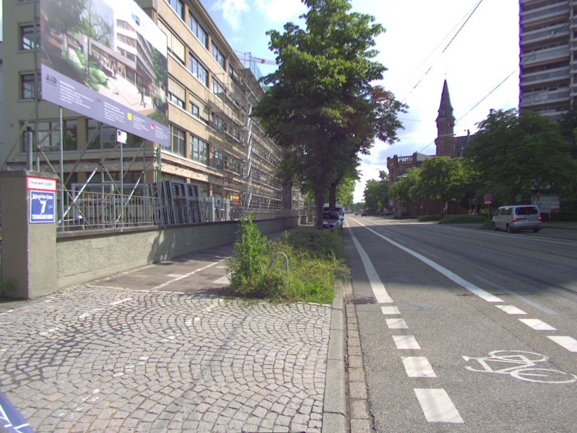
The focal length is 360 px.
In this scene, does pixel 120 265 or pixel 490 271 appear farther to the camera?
pixel 490 271

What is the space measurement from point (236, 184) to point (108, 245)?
4067 centimetres

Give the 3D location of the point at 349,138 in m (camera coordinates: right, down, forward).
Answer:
(2.63, -3.28, 15.63)

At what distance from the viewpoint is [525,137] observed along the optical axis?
30.8 m

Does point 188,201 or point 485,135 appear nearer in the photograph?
point 188,201

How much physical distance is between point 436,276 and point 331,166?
9.92m

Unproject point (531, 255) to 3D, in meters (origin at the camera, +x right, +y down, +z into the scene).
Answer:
(7.47, 1.17, 11.33)

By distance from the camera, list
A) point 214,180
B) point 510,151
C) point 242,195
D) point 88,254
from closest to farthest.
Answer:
point 88,254
point 510,151
point 214,180
point 242,195

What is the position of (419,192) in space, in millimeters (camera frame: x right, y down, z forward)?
(25225, -4553, 70324)

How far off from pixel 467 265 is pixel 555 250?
6185mm

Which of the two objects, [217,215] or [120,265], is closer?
[120,265]

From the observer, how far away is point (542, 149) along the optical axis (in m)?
30.8

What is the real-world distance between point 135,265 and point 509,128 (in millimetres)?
34062

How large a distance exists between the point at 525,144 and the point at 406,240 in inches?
805

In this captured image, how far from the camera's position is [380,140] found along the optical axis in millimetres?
26399

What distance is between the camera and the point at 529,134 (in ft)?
103

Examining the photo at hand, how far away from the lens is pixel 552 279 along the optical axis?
7.26m

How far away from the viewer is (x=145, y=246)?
8.94 metres

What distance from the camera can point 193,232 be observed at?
11.8 metres

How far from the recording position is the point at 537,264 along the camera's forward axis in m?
9.33

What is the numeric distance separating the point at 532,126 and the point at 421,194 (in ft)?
98.0

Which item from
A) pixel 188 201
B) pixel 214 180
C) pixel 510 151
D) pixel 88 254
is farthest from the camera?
pixel 214 180

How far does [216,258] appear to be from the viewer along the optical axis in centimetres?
1057
